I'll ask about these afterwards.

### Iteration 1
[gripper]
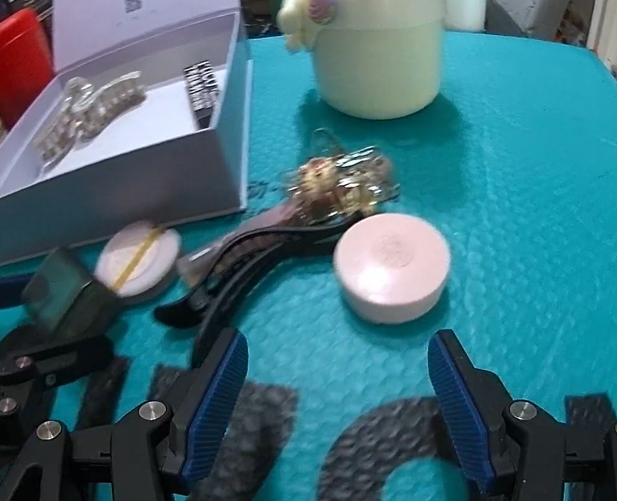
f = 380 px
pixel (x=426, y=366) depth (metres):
0.145
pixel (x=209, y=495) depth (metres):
0.124

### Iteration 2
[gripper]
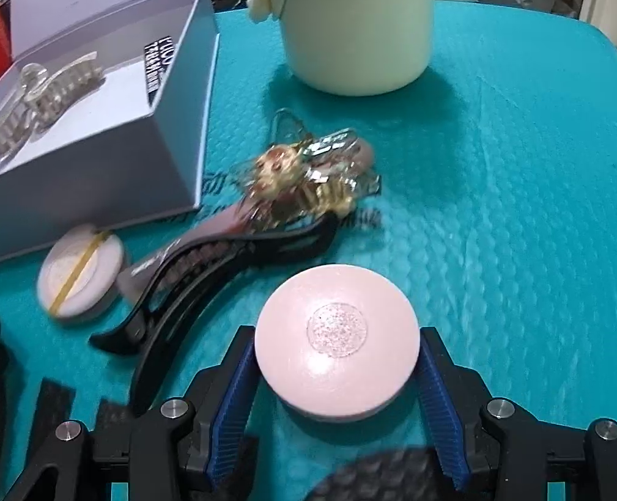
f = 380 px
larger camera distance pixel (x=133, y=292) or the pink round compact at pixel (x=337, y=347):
pixel (x=133, y=292)
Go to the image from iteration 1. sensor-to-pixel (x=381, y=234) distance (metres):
0.164
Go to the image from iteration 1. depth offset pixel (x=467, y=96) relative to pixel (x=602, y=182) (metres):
0.074
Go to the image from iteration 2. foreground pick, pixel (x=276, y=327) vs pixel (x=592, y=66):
pixel (x=276, y=327)
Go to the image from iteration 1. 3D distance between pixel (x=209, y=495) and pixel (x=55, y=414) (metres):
0.097
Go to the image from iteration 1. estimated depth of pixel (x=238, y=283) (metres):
0.168
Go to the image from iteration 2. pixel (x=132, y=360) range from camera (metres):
0.138
